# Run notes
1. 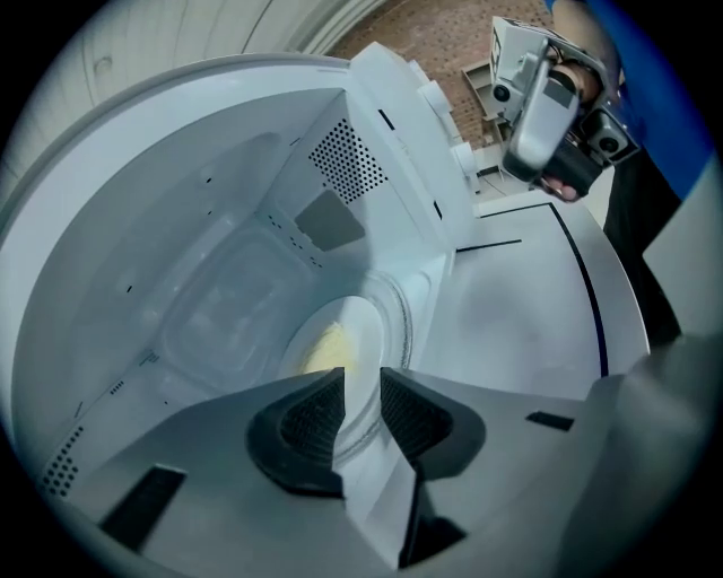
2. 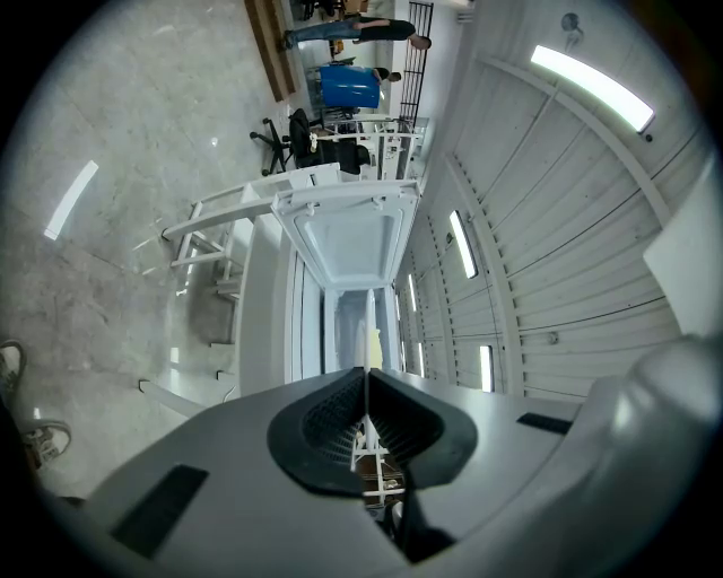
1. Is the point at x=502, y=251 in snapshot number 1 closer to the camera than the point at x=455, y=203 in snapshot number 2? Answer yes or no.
yes
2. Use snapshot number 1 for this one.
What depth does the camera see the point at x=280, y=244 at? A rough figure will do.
294 millimeters
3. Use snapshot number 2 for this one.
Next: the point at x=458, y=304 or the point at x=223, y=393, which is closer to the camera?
the point at x=223, y=393
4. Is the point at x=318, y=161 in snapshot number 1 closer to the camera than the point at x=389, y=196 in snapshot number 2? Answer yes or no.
yes
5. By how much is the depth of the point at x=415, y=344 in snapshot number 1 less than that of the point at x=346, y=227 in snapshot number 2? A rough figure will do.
184 millimeters
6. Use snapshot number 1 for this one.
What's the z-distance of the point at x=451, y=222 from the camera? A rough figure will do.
167 millimeters
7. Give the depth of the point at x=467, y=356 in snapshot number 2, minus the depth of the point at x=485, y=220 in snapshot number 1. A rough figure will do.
2585 millimeters
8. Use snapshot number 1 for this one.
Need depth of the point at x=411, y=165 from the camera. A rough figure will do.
127 millimeters
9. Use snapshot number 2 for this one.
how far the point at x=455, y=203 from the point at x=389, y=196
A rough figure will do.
3267 millimeters
